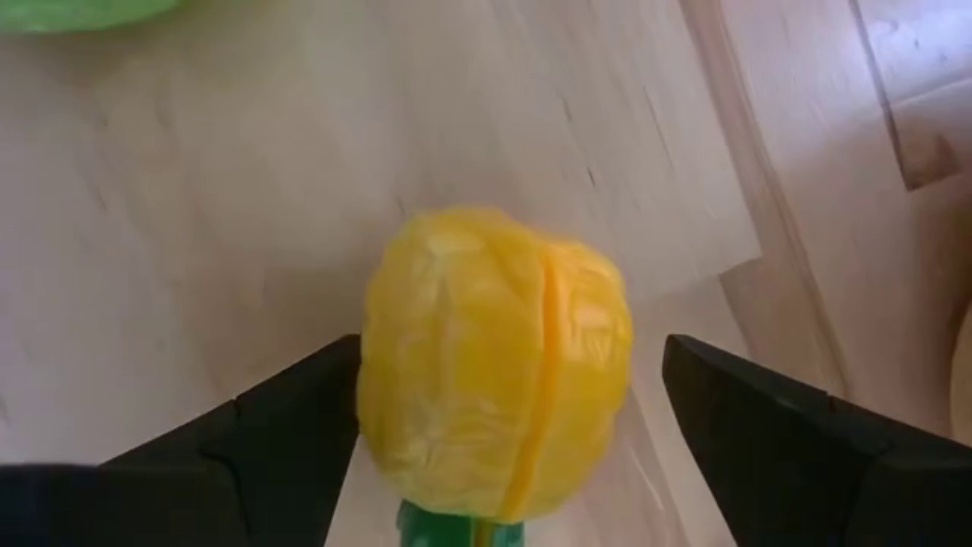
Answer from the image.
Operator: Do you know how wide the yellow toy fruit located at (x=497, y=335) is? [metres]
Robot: 0.045 m
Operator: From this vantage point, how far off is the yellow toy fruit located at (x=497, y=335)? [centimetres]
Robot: 7.6 cm
